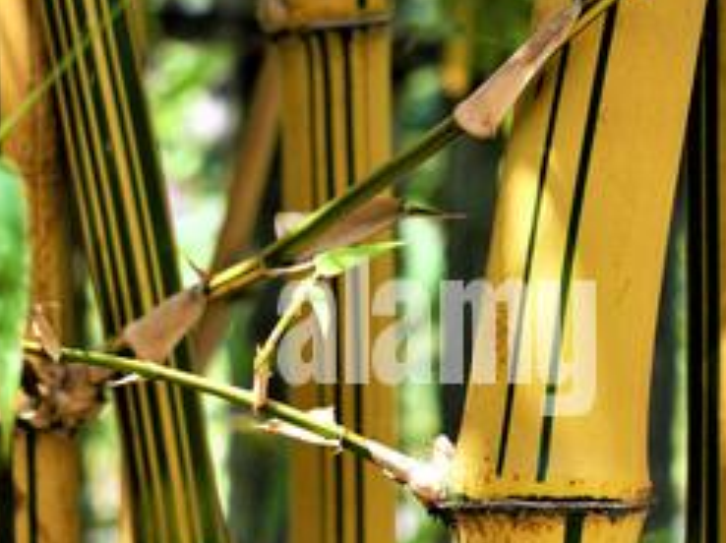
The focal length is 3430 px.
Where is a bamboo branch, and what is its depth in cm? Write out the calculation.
Pixel: (261, 411)
Edge pixels: (25, 340), (438, 485)
Span in pixels = sqrt((438 - 25)**2 + (485 - 340)**2) = 438 px
Physical span ~ 16.1 cm
Distance from the camera = focal length * physical span / span in pixels = 3430 * 16.1 / 438 = 126.1 cm
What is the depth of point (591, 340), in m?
1.257
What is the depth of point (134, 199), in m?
1.405
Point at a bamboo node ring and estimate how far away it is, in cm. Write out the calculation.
Pixel: (544, 506)
Edge pixels: (432, 509), (650, 506)
Span in pixels = sqrt((650 - 432)**2 + (509 - 506)**2) = 218 px
Physical span ~ 8.0 cm
Distance from the camera = focal length * physical span / span in pixels = 3430 * 8.0 / 218 = 125.9 cm
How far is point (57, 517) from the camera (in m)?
1.466
